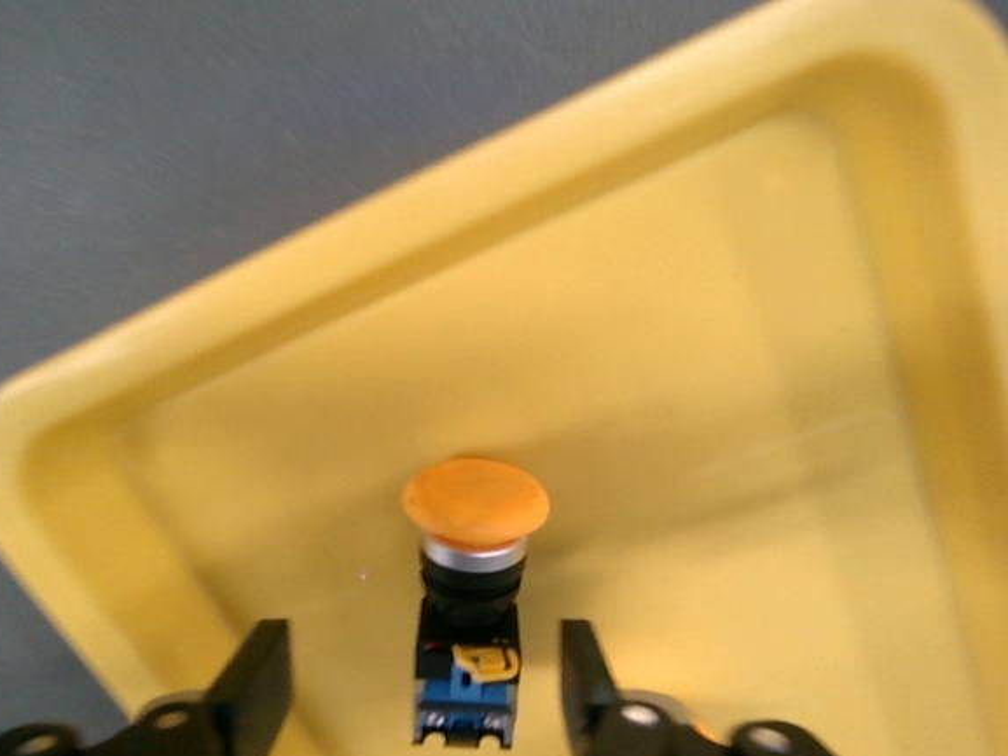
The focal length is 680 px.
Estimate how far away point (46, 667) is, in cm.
23.8
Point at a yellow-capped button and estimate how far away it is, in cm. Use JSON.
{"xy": [477, 505], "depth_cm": 17.2}
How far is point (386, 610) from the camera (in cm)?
22.0
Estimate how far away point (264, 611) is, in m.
0.22
